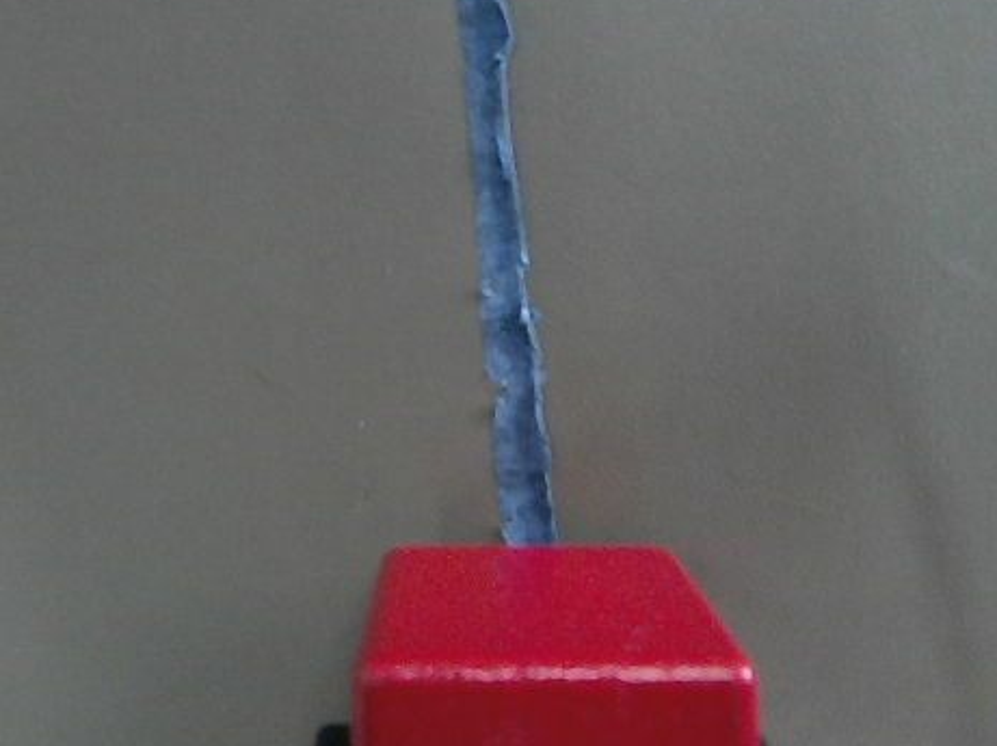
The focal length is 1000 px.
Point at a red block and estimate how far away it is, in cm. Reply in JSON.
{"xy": [502, 654], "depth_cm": 11.0}
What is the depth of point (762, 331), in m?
0.175
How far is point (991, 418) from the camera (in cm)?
17.2
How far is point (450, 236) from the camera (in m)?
0.178
